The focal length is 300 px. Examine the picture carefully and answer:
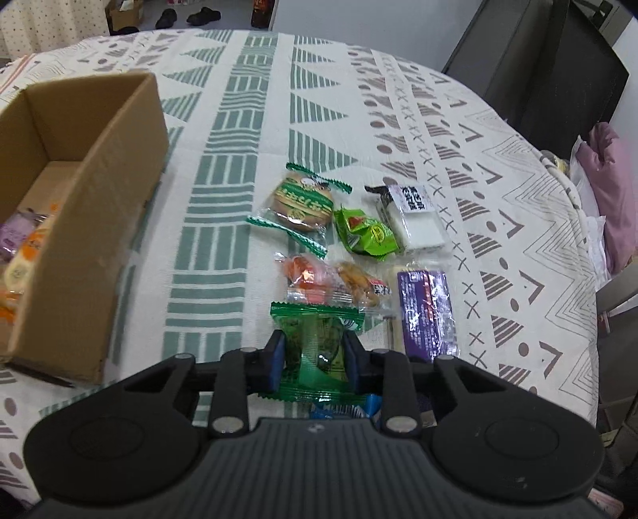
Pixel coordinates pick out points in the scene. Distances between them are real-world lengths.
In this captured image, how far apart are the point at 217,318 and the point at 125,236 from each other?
8.3cm

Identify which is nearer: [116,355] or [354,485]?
[354,485]

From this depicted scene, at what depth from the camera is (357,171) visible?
28.0cm

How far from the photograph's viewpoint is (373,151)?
301 millimetres

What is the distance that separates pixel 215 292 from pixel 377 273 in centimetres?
12.3

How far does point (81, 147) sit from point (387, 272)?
0.296 m

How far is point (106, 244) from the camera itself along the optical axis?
138 mm

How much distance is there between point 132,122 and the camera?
140mm

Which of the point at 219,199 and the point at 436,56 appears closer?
the point at 219,199

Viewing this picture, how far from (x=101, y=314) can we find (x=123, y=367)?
42 mm

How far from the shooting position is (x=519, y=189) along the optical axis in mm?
333

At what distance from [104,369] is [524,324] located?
35.9cm

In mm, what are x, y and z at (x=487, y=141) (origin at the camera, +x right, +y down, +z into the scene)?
(265, -192, 370)

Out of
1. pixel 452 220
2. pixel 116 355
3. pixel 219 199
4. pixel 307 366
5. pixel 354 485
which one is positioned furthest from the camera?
pixel 452 220

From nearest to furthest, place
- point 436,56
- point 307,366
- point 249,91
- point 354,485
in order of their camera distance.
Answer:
point 354,485 < point 307,366 < point 249,91 < point 436,56

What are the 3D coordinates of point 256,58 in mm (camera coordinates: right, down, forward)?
(-87, -312, 360)

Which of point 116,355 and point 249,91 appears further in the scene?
point 249,91

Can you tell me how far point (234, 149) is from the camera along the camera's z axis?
0.261 m

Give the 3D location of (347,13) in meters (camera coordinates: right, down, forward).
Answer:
(0.149, -1.169, 0.993)

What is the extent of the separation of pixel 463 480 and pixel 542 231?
0.389 metres

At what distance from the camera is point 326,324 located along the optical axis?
0.142 metres

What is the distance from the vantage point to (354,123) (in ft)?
1.040

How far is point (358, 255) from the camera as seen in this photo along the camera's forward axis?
0.233 m
